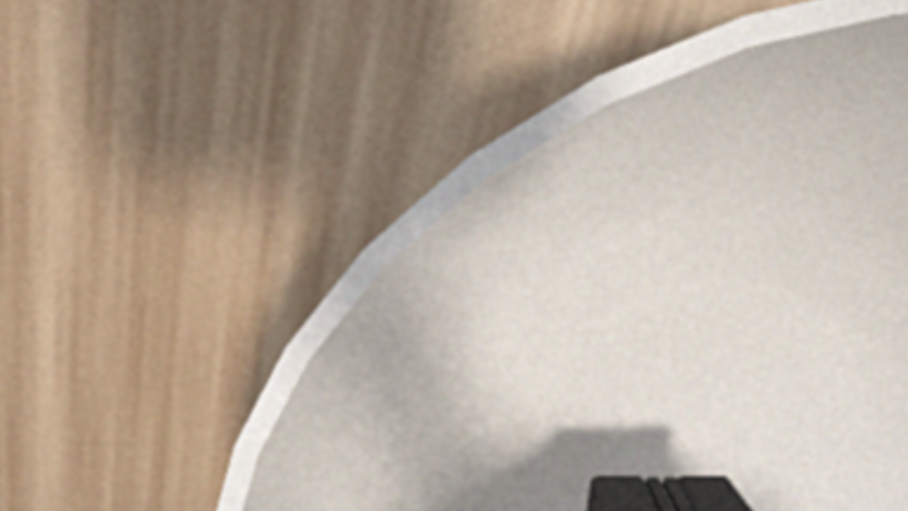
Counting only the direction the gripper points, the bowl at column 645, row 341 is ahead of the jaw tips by 0.02 metres.
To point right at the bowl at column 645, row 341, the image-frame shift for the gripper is up.
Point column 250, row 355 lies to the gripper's left.
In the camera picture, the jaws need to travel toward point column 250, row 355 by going up.
